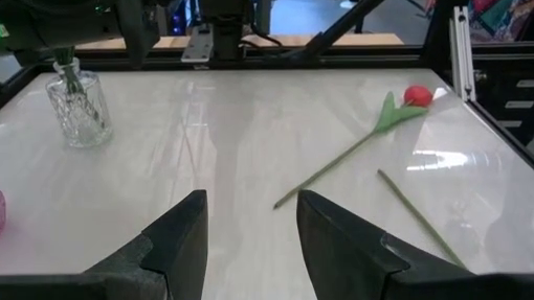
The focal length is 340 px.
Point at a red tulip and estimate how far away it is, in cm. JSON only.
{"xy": [419, 96], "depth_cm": 48.4}
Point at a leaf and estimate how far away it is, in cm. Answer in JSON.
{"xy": [393, 115], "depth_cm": 46.6}
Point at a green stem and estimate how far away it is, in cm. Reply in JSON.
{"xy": [396, 190], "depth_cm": 36.1}
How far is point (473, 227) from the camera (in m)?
0.320
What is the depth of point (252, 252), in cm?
30.9
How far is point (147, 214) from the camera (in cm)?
35.1
